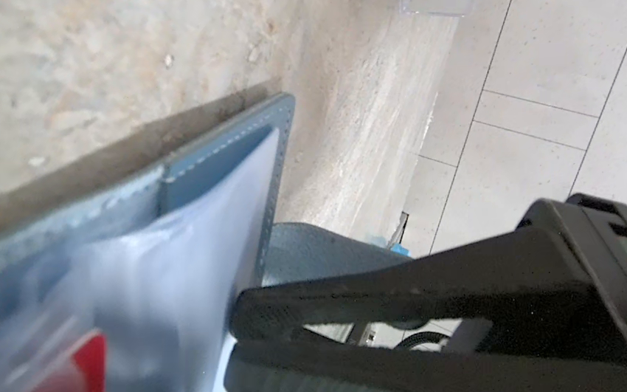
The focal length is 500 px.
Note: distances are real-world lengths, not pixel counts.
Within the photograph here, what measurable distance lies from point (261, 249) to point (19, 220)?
8.5 cm

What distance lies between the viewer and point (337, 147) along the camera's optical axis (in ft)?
0.699

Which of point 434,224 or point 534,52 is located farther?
point 434,224

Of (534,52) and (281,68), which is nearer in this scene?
(281,68)

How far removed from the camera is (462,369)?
0.110 m

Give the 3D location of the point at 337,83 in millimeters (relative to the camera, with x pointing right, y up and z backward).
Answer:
(7, 38, -180)

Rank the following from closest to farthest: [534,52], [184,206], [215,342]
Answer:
1. [184,206]
2. [215,342]
3. [534,52]

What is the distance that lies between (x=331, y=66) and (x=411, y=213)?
592 mm

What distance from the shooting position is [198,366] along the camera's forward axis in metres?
0.112

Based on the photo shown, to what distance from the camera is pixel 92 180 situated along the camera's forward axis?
0.220 feet

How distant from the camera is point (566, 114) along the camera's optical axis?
656mm

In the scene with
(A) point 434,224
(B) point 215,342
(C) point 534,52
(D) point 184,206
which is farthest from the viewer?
(A) point 434,224

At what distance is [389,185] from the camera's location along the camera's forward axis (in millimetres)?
454

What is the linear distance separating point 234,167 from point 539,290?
7.4 centimetres

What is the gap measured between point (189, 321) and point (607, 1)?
0.657m

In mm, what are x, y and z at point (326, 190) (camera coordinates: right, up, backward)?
(3, 3, -216)

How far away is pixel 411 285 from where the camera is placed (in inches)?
4.92

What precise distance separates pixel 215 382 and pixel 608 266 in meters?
0.096

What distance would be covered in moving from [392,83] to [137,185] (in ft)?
0.783

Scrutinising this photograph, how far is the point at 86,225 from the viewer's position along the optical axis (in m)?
0.063

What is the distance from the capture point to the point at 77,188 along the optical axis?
0.065 metres

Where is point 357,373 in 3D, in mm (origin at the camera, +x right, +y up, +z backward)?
(7, -33, -110)

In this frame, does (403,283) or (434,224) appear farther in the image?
(434,224)
